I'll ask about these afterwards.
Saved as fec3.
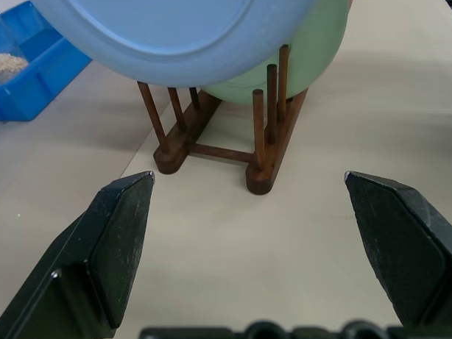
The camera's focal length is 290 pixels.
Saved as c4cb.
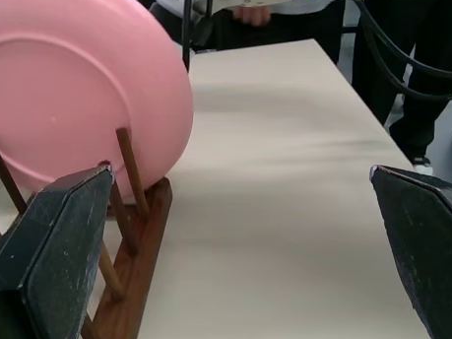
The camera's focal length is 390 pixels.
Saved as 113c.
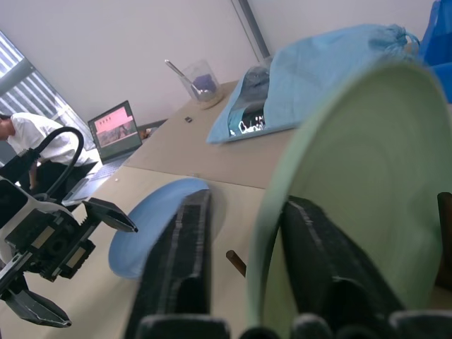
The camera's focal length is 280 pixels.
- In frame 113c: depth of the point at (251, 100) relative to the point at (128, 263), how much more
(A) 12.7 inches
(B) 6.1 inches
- B
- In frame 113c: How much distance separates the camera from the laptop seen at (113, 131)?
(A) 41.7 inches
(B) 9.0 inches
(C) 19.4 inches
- A
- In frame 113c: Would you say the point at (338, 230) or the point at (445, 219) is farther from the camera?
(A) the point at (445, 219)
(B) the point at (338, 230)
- A
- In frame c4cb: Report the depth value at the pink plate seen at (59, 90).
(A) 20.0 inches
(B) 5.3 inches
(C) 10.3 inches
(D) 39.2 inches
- C
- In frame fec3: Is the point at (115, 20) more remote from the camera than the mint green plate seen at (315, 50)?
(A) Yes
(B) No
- B
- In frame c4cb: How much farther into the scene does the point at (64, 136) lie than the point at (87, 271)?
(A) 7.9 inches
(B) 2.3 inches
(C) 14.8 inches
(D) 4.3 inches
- A
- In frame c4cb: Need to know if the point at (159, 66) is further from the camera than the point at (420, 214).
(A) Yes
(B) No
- A
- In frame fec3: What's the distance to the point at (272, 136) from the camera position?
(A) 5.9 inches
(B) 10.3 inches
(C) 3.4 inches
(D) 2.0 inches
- B
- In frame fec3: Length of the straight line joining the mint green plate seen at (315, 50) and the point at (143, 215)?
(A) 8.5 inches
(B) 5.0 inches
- A
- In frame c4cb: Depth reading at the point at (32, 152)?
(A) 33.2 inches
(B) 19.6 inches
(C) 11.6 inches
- C
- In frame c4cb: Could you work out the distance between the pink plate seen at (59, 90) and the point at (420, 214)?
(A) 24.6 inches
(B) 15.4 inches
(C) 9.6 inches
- C
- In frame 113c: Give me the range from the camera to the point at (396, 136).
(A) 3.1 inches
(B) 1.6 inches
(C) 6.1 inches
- C
